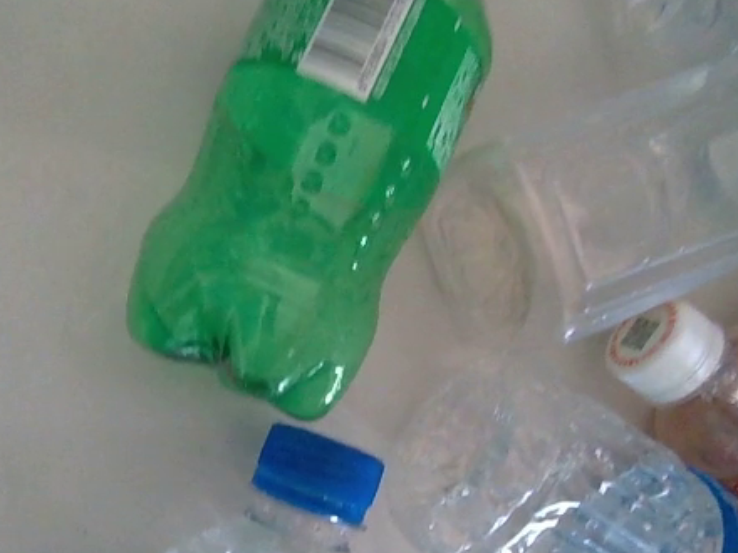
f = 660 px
The estimated width of the blue cap at pixel (307, 470) is 19 mm.
Of the green bottle and the blue cap at pixel (307, 470), the more distant from the viewpoint is the blue cap.
Along its longest axis, the blue cap at pixel (307, 470) measures 31 mm.
